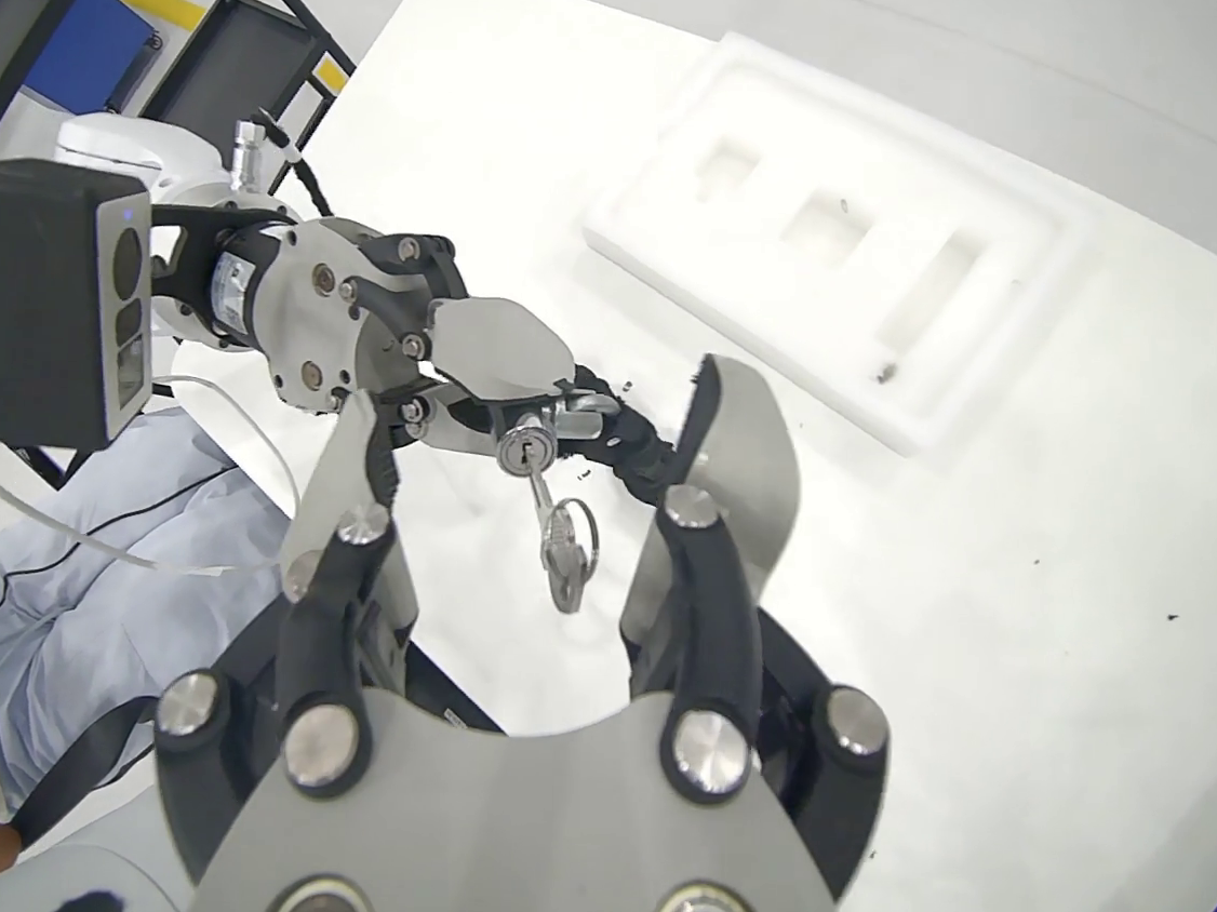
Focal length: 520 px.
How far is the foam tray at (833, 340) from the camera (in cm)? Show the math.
Physical size ≈ 32.0 cm
Edge pixels: (676, 112), (1027, 347)
Size in pixels = √((1027 - 676)² + (347 - 112)²) = 422 px
Depth = focal length × physical size / size in pixels = 520 × 32.0 / 422 = 39.4 cm
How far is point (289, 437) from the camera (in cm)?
53.2
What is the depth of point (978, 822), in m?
0.308
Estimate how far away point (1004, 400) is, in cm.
34.7
